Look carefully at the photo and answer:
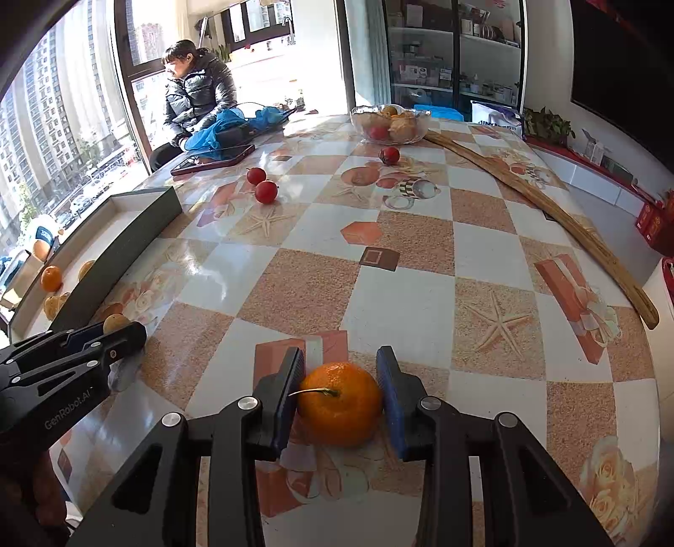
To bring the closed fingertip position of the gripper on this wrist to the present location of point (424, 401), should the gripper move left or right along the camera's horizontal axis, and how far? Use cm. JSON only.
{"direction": "right", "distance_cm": 2.6}

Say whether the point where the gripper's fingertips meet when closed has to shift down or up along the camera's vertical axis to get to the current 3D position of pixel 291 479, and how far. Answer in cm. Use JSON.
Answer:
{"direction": "down", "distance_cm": 4.8}

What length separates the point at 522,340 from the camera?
0.403ft

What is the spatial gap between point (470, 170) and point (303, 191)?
20.5cm

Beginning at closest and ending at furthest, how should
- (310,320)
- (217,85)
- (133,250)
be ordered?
(310,320) < (133,250) < (217,85)

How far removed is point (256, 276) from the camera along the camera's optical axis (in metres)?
0.174

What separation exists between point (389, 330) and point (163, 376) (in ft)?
0.456

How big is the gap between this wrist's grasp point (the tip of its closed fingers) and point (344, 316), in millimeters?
27

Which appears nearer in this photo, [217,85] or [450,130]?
[450,130]

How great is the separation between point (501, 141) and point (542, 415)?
461 mm

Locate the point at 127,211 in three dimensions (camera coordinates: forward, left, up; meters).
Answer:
(0.293, 0.333, 0.119)

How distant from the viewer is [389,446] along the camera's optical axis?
9.8cm

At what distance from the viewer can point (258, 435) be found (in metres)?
0.065

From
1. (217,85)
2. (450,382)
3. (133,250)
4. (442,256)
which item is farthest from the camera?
(217,85)

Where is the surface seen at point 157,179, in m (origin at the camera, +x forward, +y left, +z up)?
(0.373, 0.347, 0.206)

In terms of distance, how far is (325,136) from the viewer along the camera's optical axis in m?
0.383

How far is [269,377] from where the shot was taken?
9.3cm

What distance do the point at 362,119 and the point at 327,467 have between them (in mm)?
388

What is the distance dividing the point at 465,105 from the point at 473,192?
5.441 ft

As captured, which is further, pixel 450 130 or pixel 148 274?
pixel 450 130

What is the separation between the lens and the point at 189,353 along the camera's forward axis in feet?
0.449

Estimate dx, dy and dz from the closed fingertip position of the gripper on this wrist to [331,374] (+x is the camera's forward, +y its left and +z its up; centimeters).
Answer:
(-3.3, 0.4, 0.3)

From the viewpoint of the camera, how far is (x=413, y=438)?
0.065 m

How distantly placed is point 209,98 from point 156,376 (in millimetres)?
1504

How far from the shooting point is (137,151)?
141.9cm

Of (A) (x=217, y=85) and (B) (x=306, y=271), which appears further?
(A) (x=217, y=85)

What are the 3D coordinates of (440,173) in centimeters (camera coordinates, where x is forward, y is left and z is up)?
(26.1, -11.5, 13.0)
